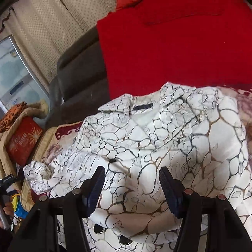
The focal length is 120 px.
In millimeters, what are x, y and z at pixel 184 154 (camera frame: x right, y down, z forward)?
(96, 46, 174)

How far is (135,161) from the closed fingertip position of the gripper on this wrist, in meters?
0.093

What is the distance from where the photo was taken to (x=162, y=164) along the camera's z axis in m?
0.187

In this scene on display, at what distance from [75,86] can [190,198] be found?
0.745 metres

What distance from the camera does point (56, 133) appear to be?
0.645 metres

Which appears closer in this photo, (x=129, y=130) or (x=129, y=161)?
(x=129, y=161)

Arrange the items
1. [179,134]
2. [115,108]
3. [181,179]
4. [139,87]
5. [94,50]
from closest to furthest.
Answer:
[181,179] < [179,134] < [115,108] < [139,87] < [94,50]

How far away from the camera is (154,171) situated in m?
0.187

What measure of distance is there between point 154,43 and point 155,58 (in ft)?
0.218

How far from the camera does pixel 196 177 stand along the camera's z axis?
126mm

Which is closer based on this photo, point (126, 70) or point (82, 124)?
point (82, 124)

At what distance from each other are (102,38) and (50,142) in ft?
2.118

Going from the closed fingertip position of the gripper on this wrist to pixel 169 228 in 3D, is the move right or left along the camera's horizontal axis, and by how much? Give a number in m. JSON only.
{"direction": "right", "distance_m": 0.034}

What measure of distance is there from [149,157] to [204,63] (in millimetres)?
365

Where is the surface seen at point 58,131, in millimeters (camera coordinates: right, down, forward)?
(-414, 27, 647)

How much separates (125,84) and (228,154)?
423 millimetres

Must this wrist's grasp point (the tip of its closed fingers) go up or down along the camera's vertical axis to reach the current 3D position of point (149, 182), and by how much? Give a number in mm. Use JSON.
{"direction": "down", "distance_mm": 44}

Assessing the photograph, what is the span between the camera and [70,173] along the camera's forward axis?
0.257 meters

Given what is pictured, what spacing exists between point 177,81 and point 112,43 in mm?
336

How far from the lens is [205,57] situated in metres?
0.291

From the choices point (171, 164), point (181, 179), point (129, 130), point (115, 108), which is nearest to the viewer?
point (181, 179)

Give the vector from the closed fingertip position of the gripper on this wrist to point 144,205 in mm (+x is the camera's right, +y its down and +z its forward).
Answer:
(18, 55, 3)

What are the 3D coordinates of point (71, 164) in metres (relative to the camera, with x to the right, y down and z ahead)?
(-0.143, 0.096, 0.276)

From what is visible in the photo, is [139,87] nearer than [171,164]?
No

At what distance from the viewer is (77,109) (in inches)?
24.66

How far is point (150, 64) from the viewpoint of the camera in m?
0.398

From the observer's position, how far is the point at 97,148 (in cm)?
28.9
